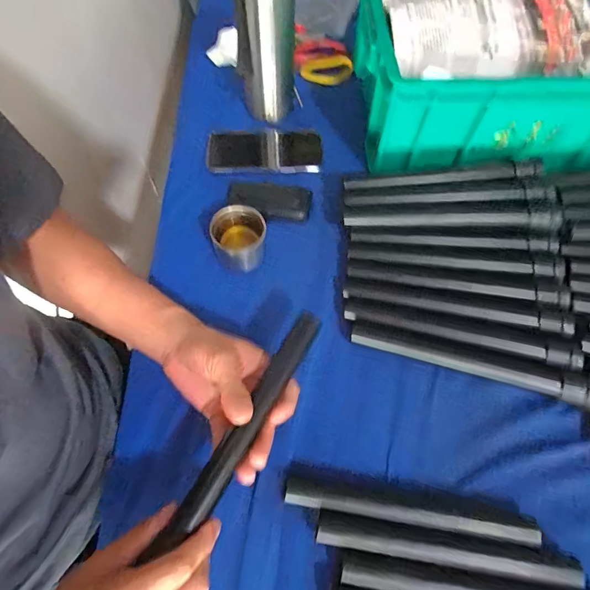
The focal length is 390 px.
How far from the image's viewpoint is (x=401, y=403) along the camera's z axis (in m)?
0.400

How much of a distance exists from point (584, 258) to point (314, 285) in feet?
1.059

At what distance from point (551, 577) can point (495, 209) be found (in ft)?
1.195

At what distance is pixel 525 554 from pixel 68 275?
48.2cm

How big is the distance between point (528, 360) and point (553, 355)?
0.026 meters

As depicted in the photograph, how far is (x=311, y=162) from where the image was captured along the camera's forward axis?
1.787 feet

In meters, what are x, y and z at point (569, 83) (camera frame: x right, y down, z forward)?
(0.304, -0.234, 0.429)

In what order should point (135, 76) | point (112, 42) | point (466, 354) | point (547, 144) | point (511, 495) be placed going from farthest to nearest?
point (135, 76) → point (112, 42) → point (547, 144) → point (466, 354) → point (511, 495)

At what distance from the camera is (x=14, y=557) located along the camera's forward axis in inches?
11.51

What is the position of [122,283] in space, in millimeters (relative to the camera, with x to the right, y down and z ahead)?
(-172, -12, 388)

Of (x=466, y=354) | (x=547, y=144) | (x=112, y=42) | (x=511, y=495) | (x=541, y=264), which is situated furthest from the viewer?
(x=112, y=42)

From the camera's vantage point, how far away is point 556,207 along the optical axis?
0.453 metres

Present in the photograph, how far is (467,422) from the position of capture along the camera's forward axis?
1.269ft

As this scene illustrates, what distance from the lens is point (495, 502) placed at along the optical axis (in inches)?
13.83

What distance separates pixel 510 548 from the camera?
0.330 m

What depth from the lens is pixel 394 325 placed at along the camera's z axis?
426 millimetres

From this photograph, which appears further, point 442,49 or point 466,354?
point 442,49

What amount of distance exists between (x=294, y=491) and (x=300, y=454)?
34 mm

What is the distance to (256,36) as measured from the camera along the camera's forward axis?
0.497 m

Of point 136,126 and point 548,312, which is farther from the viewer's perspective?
point 136,126

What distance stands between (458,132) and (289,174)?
0.727ft

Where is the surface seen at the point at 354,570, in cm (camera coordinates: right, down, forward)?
(4.9, 22.8, 32.1)
